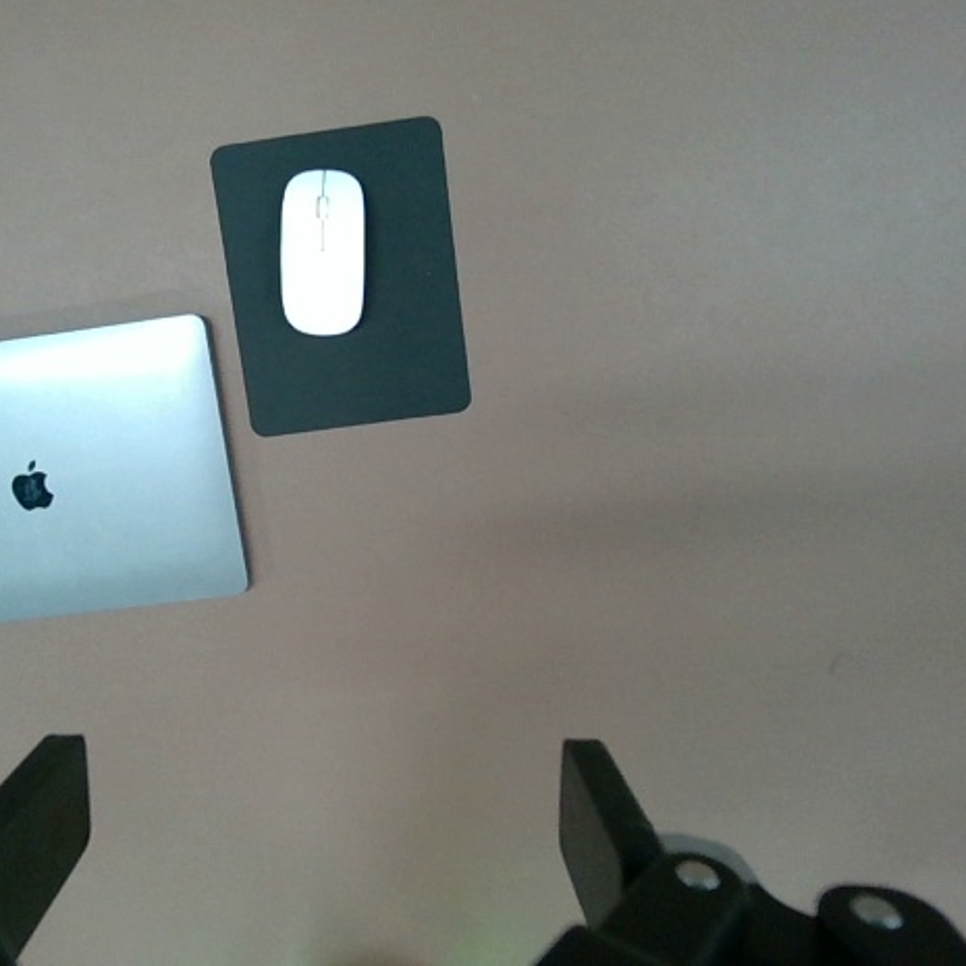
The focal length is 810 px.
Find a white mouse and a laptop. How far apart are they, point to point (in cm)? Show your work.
White mouse: pixel (323, 198), depth ≈ 55.0 cm
Laptop: pixel (42, 476), depth ≈ 60.5 cm
Offset in the image plane ≈ 28.7 cm
Depth offset = 60.5 - 55.0 = 5.5 cm
Total distance = √(offset in the image plane² + depth offset²) = √(28.7² + 5.5²) = 29.2 cm
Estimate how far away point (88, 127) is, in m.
0.566
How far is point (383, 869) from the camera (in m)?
0.669
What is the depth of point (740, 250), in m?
0.572
